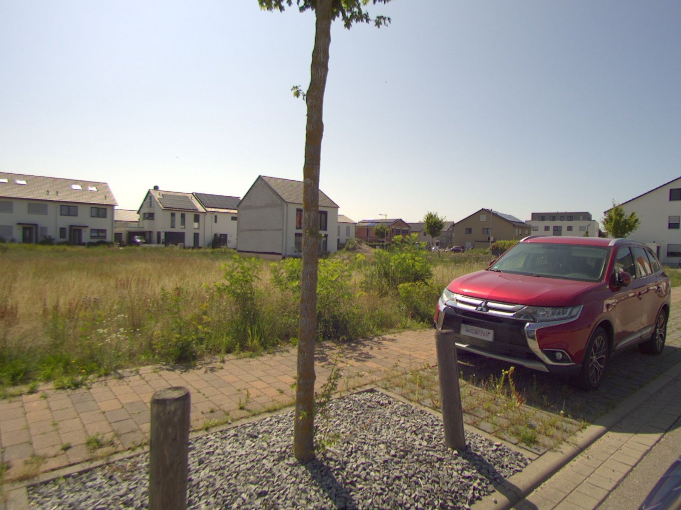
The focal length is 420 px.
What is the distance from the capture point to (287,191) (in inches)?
2028

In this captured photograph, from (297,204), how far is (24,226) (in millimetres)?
34609

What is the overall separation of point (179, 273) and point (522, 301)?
20.3 metres

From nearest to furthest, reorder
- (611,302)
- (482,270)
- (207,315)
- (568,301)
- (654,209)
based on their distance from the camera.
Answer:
(568,301)
(611,302)
(482,270)
(207,315)
(654,209)

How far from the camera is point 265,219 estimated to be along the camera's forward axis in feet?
171

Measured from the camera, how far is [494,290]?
459 centimetres

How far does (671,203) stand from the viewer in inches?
1704

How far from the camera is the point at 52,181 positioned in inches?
2334

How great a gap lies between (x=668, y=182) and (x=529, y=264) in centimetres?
4879

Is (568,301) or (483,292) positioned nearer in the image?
(568,301)

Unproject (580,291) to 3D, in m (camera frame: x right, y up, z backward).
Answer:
(2.49, -0.37, -4.32)

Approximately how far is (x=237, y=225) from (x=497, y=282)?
5555cm

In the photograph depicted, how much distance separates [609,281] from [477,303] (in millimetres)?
1572

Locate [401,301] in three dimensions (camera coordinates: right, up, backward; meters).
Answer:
(1.18, -0.87, -8.18)

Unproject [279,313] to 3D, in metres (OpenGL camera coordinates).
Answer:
(-0.91, -0.84, -6.36)

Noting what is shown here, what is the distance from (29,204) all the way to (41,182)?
19.3 ft

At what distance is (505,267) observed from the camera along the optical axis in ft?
19.2

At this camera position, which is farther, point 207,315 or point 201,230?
point 201,230

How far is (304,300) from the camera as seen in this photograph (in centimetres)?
618

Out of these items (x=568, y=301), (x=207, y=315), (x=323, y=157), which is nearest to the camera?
(x=323, y=157)

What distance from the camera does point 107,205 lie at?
59.5 meters

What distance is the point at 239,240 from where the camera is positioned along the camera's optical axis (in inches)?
2256

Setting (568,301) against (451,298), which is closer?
(568,301)
